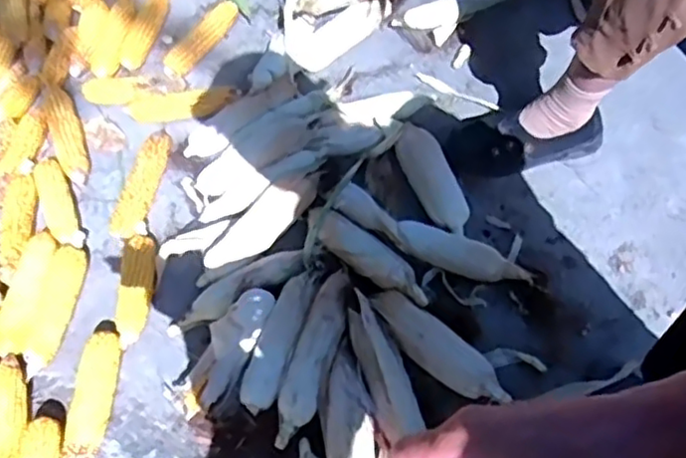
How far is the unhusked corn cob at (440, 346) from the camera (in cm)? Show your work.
Edge pixels: (371, 296), (504, 403)
Physical size: about 22.8 cm
Size in pixels = sqrt((504 - 371)^2 + (403 - 296)^2) = 171 px
Focal length: about 660 px
Depth = focal length * physical size / size in pixels = 660 * 22.8 / 171 = 88.0 cm
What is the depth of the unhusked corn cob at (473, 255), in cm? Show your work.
Edge pixels: (399, 231), (532, 275)
Physical size: about 20.3 cm
Size in pixels = sqrt((532 - 399)^2 + (275 - 231)^2) = 140 px
Depth = focal length * physical size / size in pixels = 660 * 20.3 / 140 = 95.7 cm
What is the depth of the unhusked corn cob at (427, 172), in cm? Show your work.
Edge pixels: (405, 123), (460, 235)
Physical size: about 19.5 cm
Size in pixels = sqrt((460 - 405)^2 + (235 - 123)^2) = 125 px
Depth = focal length * physical size / size in pixels = 660 * 19.5 / 125 = 103.0 cm
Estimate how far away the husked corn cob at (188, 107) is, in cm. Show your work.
Edge pixels: (127, 109), (236, 96)
Physical size: about 19.8 cm
Size in pixels = sqrt((236 - 127)^2 + (109 - 96)^2) = 110 px
Depth = focal length * physical size / size in pixels = 660 * 19.8 / 110 = 118.8 cm
